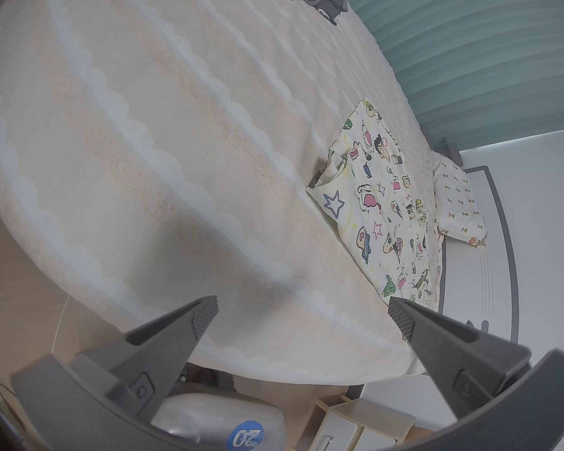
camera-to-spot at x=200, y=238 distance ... 4.6 inches.
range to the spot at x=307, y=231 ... 7.0 inches.
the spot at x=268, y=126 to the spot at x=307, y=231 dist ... 4.2 inches.
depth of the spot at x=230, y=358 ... 4.8 inches.
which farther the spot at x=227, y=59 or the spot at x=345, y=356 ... The spot at x=345, y=356.
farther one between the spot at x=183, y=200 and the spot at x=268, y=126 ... The spot at x=268, y=126.
